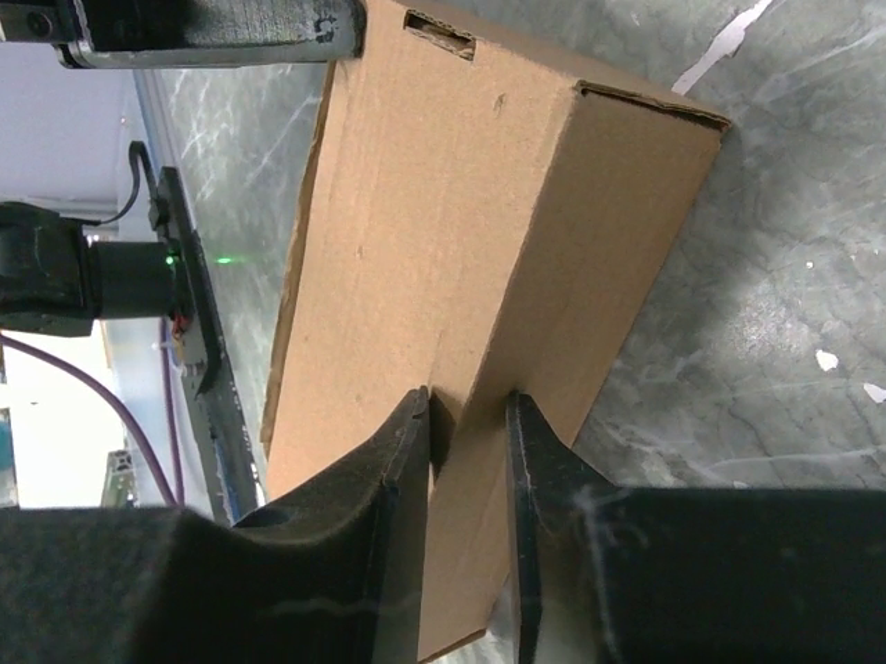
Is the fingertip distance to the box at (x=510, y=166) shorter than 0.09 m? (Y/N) Y
